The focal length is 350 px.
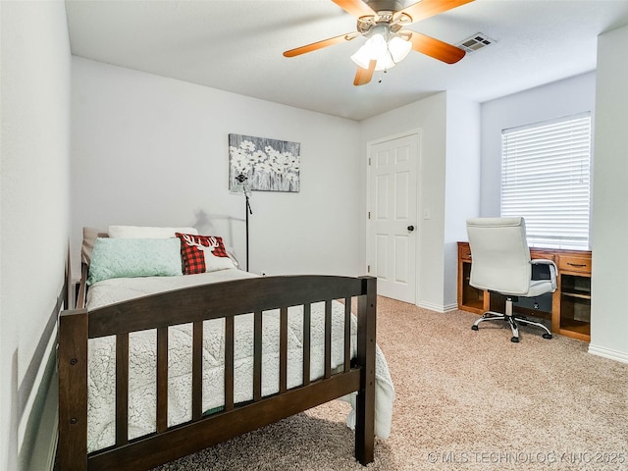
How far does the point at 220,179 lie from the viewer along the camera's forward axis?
3.62 metres

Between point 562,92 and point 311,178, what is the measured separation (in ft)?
8.78

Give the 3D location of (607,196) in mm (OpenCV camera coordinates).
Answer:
(2091, -276, 2482)

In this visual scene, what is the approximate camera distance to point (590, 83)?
316cm

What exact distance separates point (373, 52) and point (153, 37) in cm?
166

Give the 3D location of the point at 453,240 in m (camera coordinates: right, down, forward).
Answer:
(1.52, 0.06, 3.79)

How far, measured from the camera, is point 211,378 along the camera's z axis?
1.10 m

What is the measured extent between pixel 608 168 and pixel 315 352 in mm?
2551

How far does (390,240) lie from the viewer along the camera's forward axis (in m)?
4.32

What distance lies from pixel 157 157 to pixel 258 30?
1.52 m

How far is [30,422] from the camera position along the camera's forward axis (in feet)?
3.55

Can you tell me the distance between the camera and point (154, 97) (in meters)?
3.23

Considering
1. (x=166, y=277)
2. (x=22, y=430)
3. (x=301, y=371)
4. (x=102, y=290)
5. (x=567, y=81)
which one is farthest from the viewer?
(x=567, y=81)

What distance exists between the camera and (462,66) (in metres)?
3.02

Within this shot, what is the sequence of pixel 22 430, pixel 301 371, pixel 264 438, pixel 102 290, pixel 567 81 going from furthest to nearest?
pixel 567 81
pixel 102 290
pixel 264 438
pixel 301 371
pixel 22 430

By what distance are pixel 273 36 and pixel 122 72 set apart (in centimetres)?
150

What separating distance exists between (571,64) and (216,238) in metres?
3.38

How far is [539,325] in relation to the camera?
294cm

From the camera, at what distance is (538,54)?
9.15 feet

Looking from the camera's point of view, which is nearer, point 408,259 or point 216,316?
point 216,316

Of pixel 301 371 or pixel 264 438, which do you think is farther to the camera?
pixel 264 438

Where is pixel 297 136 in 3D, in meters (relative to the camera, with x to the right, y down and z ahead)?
(-0.19, -1.18, 4.17)
